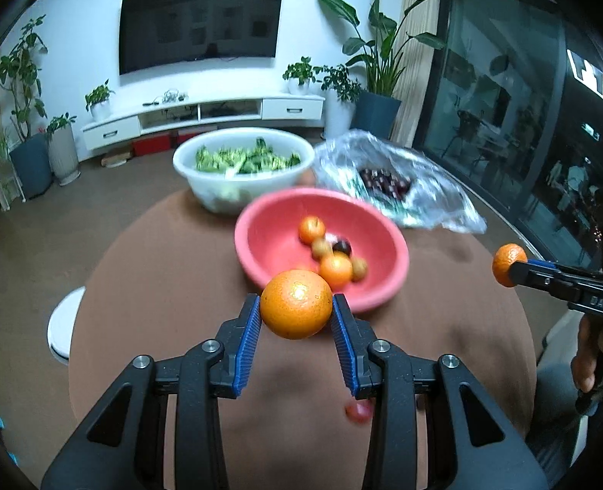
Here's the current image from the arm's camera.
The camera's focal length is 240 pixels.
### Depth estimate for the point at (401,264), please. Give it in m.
~0.270m

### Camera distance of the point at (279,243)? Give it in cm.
~35.2cm

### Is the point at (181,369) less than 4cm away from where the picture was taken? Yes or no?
No

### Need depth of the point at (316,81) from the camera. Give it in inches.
~73.8in

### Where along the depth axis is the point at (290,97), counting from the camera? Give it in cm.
~182.7cm

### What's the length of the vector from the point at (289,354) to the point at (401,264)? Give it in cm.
~16.8cm

